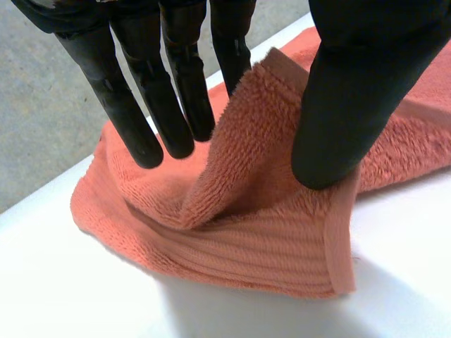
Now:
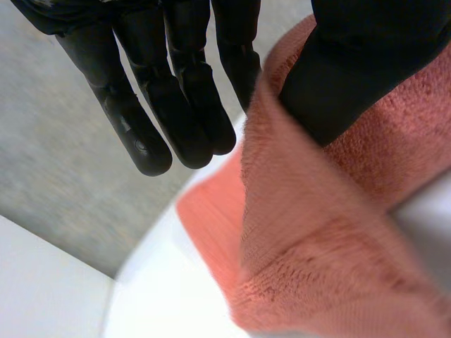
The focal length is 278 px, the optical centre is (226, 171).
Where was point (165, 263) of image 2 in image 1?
[21, 236]
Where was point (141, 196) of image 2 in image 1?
[22, 162]
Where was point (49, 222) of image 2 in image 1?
out of view
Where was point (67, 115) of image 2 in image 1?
out of view
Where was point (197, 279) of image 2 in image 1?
[43, 257]
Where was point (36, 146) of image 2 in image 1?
out of view
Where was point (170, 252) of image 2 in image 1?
[30, 227]
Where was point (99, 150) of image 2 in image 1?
out of view
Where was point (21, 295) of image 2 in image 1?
out of view
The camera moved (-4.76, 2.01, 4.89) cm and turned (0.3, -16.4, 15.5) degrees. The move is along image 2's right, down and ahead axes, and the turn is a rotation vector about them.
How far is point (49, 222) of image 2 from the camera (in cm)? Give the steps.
In image 1: out of view, so can't triangulate
Estimated depth ≈ 56.3 cm
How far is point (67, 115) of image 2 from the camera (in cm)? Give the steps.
In image 1: out of view, so can't triangulate
Estimated depth ≈ 54.4 cm
